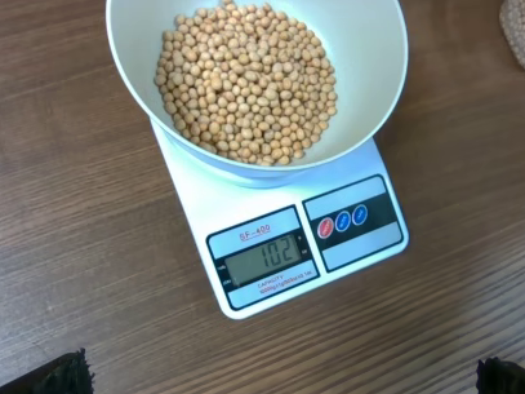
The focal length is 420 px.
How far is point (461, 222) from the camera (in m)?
0.351
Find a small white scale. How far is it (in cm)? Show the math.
Pixel: (287, 237)
Edge pixels: (190, 224), (378, 155)
Size in the image = √((378 − 190)² + (224 − 155)²) = 200 px
Real size ≈ 14.9 cm
Depth = focal length × real size / size in the image = 420 × 14.9 / 200 = 31.3 cm
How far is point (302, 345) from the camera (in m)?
0.307
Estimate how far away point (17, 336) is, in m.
0.269
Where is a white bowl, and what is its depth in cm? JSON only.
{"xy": [359, 25], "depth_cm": 27.7}
